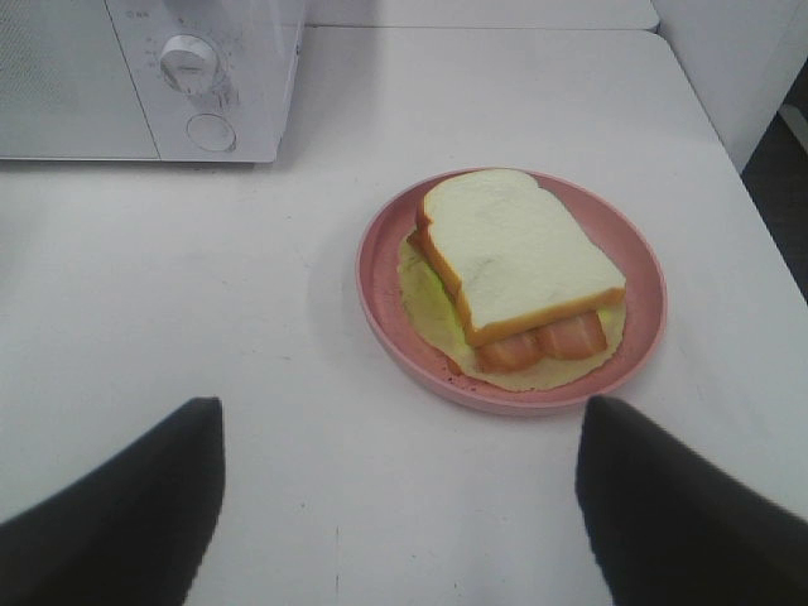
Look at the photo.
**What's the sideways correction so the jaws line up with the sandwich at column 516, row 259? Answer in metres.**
Right: 0.080 m

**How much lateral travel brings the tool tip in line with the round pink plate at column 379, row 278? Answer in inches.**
Left: 0.4 in

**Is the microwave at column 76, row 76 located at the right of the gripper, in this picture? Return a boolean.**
False

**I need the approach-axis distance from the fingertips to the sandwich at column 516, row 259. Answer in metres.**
0.286 m

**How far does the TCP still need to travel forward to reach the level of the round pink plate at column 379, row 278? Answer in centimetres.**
31.9 cm

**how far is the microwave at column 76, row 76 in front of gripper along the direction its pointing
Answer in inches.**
14.9 in

